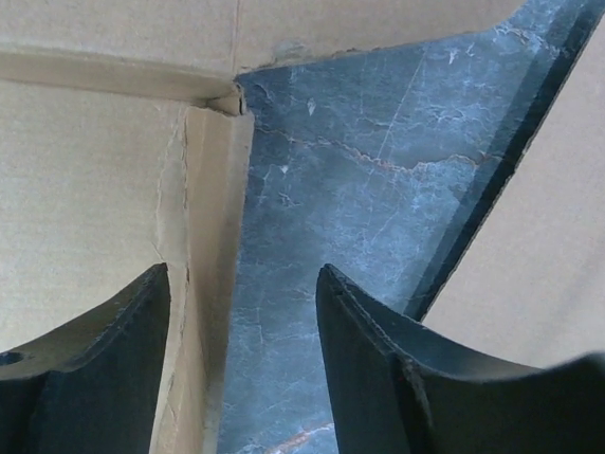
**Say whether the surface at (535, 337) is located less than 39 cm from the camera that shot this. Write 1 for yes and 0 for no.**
1

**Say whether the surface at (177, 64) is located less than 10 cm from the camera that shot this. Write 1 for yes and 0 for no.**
0

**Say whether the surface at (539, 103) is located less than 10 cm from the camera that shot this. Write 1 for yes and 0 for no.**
0

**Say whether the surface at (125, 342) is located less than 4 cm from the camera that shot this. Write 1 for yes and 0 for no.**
0

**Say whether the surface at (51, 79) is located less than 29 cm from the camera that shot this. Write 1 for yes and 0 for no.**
1

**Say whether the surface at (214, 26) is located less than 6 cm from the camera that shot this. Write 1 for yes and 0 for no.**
0

